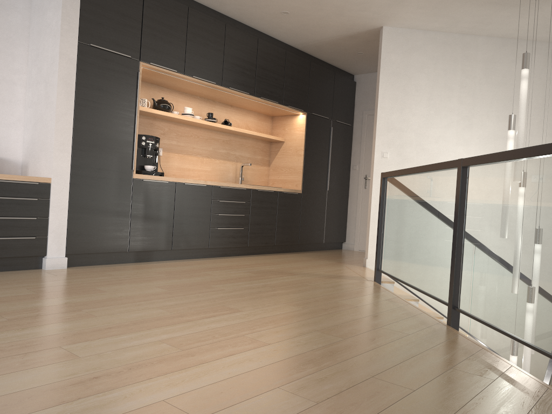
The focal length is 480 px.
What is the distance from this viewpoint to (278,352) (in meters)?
2.14

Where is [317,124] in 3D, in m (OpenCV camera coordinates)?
(0.57, -1.15, 6.65)

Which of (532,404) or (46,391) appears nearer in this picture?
(46,391)

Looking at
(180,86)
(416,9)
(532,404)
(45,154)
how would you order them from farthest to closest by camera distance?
(180,86), (416,9), (45,154), (532,404)

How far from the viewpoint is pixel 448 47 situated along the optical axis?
17.7 feet

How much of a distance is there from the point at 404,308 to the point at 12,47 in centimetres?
390

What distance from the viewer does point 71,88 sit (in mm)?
3973

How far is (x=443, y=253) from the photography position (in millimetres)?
3055

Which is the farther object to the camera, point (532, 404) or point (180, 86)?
point (180, 86)

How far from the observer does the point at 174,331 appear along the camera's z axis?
2.37m

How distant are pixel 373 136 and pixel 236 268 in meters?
2.19

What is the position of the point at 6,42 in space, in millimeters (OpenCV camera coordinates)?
(-2325, -1419, 4119)

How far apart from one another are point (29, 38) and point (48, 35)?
367 millimetres

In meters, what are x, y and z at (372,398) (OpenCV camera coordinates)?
(0.34, 0.68, 1.70)

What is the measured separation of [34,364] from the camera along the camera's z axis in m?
1.81

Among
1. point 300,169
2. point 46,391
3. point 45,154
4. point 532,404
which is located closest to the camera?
point 46,391

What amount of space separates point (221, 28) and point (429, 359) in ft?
13.8

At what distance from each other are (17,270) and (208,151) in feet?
9.03

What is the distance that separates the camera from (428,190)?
132 inches

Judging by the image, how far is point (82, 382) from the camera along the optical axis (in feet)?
5.50

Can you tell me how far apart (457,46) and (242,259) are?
3.42m

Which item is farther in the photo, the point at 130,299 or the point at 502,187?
the point at 130,299

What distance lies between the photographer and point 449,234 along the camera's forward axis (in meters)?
2.99
